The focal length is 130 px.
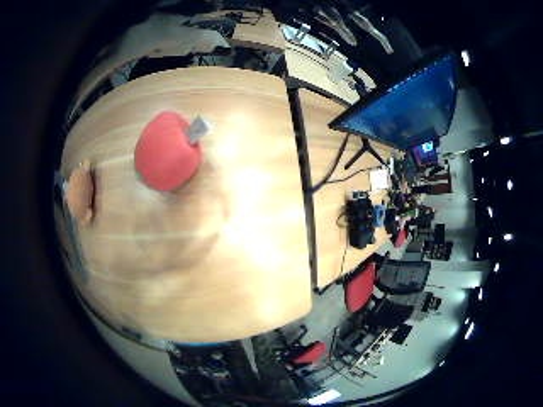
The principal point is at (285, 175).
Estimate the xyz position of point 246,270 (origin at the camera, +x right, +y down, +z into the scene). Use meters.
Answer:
(-0.076, 0.179, 0.235)

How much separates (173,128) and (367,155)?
0.747m

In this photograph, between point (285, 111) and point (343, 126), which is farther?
point (285, 111)

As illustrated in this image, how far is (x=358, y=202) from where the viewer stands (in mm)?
420

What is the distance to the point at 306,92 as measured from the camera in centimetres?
43.3

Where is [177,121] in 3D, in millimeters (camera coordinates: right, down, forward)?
(-156, -96, 140)

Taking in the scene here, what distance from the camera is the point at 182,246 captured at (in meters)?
0.188

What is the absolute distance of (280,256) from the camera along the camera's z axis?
27.1 cm

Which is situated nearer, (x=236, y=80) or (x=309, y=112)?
(x=236, y=80)

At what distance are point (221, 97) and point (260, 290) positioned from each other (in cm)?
46.5

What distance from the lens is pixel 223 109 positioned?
24.9 cm

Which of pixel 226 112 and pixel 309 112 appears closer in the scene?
pixel 226 112

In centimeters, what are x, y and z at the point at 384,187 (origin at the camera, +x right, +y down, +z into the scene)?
(60.0, 0.7, 62.4)

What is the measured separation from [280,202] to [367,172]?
0.511 metres

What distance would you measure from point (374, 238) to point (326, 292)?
132.9 cm

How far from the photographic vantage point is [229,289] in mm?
212

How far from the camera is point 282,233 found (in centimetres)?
28.1

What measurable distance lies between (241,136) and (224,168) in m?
0.082

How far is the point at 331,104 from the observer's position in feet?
1.623

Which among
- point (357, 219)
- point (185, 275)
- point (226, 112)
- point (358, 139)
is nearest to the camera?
point (185, 275)

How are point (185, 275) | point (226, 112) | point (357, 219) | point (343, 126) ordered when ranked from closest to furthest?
point (185, 275), point (226, 112), point (343, 126), point (357, 219)

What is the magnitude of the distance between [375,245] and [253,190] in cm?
69.2

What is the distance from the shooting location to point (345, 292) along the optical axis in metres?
0.722
